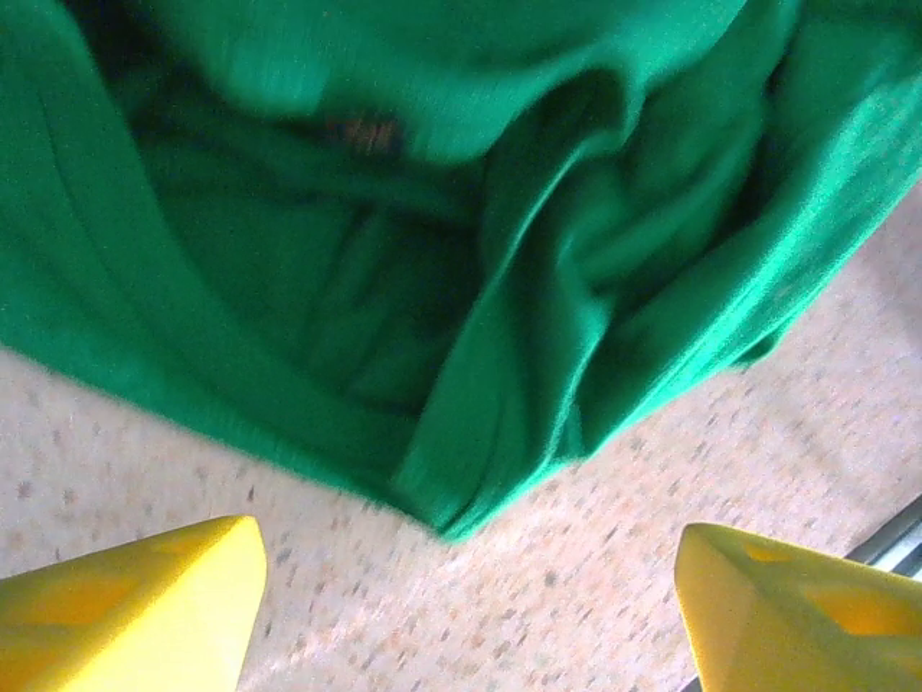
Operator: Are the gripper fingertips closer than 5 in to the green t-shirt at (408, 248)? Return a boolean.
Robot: True
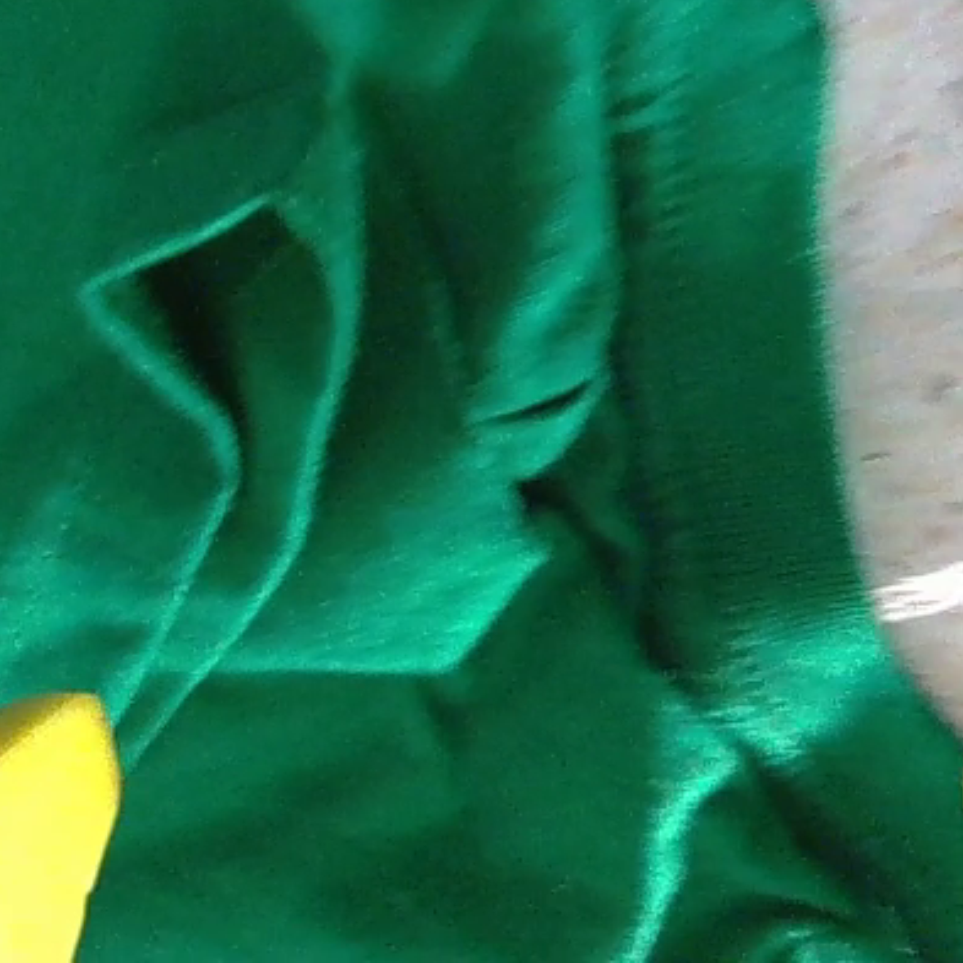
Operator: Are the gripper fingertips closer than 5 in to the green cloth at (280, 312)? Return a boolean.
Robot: True
